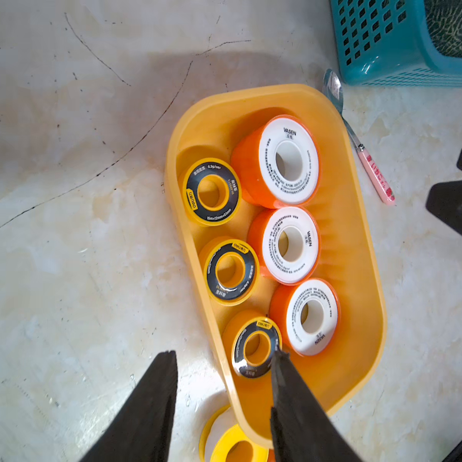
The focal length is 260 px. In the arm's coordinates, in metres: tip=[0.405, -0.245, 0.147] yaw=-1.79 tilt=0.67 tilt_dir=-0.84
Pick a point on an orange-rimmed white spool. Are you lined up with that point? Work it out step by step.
Orange-rimmed white spool: pixel (273, 170)
Spot straight below the gripper: (152, 298)
Gap right in the picture ~ 0.080 m
Gap up in the picture ~ 0.095 m
Picture right, in the arm's axes = (cos(yaw), sin(yaw)) = (cos(-1.79), sin(-1.79)) = (-0.217, -0.976)
Picture up, in the arm's axes = (-sin(yaw), cos(yaw)) = (0.976, -0.217)
Move = gap right * picture right + gap up * picture up = 0.080 * (-0.217, -0.976) + 0.095 * (0.976, -0.217) = (0.075, -0.099) m
Goal = tip + move = (0.405, -0.245) + (0.075, -0.099) = (0.480, -0.344) m
Length of the move = sqrt(0.075**2 + (-0.099)**2) = 0.124 m
Lined up (within 0.02 m)? 0.124 >= 0.02, so no
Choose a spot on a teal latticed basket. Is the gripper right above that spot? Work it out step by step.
Teal latticed basket: pixel (388, 53)
Spot straight below the gripper: (152, 298)
Gap right in the picture ~ 0.209 m
Gap up in the picture ~ 0.212 m
Picture right, in the arm's axes = (cos(yaw), sin(yaw)) = (cos(-1.79), sin(-1.79)) = (-0.217, -0.976)
Picture up, in the arm's axes = (-sin(yaw), cos(yaw)) = (0.976, -0.217)
Move = gap right * picture right + gap up * picture up = 0.209 * (-0.217, -0.976) + 0.212 * (0.976, -0.217) = (0.162, -0.250) m
Goal = tip + move = (0.405, -0.245) + (0.162, -0.250) = (0.567, -0.495) m
Length of the move = sqrt(0.162**2 + (-0.250)**2) = 0.298 m
Lined up (within 0.02 m)? 0.298 >= 0.02, so no
